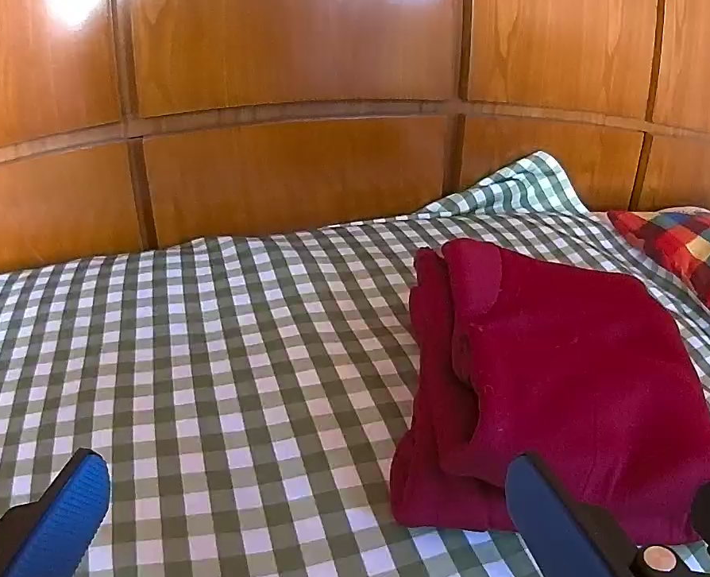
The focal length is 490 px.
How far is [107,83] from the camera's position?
17.78 inches

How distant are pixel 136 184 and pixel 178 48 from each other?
0.540 ft

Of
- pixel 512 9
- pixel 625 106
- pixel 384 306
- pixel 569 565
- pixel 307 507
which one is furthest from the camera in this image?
pixel 625 106

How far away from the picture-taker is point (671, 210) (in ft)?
2.103

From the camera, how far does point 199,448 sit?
286mm

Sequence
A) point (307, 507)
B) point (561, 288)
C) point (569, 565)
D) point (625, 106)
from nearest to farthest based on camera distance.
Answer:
point (569, 565)
point (307, 507)
point (561, 288)
point (625, 106)

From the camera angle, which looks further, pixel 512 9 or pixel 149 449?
pixel 512 9

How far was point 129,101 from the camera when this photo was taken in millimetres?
469

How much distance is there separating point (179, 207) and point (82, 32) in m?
0.238

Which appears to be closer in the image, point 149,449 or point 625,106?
point 149,449

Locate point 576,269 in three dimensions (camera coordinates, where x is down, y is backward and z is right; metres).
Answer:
(-0.018, -0.378, 0.184)

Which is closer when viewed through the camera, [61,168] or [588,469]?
[588,469]

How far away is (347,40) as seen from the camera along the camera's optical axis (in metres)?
0.512

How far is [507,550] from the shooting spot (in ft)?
0.762

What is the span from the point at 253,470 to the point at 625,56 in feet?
2.494

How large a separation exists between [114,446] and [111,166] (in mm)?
346

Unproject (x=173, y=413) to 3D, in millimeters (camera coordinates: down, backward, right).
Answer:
(84, -309, -122)

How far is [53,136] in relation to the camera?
456 mm

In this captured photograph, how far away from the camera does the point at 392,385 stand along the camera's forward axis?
1.143ft

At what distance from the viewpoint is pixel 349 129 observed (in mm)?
566

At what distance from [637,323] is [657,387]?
0.077m

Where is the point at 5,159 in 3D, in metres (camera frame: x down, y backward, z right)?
(-0.157, -0.444, -0.395)

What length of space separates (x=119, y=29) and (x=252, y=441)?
438mm
